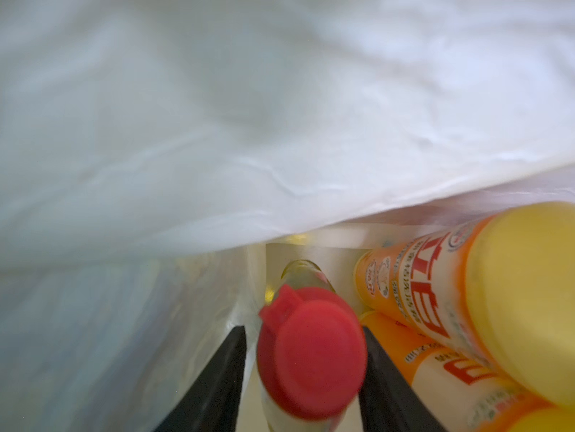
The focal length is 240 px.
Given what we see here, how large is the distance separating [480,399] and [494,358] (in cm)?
1.7

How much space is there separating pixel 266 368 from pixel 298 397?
1.1 cm

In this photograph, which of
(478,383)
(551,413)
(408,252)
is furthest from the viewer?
(408,252)

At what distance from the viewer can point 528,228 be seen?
2.94 inches

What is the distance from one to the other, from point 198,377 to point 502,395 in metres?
0.098

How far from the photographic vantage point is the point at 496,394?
0.083m

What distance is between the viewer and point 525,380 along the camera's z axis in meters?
0.072

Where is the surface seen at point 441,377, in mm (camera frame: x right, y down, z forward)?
(66, 64, 105)

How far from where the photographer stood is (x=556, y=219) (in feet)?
0.239

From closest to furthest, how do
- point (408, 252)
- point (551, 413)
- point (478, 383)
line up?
point (551, 413) → point (478, 383) → point (408, 252)

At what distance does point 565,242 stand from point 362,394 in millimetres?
76

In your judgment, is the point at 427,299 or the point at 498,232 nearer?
the point at 498,232

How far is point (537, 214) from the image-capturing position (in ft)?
0.251

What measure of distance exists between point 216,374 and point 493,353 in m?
0.088

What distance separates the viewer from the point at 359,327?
0.075 m

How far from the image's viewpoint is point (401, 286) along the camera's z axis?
127 mm

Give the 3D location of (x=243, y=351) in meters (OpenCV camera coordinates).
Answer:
(-0.016, 0.047, 0.094)

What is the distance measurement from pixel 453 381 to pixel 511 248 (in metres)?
0.058

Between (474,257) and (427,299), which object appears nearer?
(474,257)

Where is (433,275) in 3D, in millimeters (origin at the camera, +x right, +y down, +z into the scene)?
(63, 24, 102)

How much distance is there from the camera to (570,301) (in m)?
0.064

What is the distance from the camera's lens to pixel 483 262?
0.262 feet
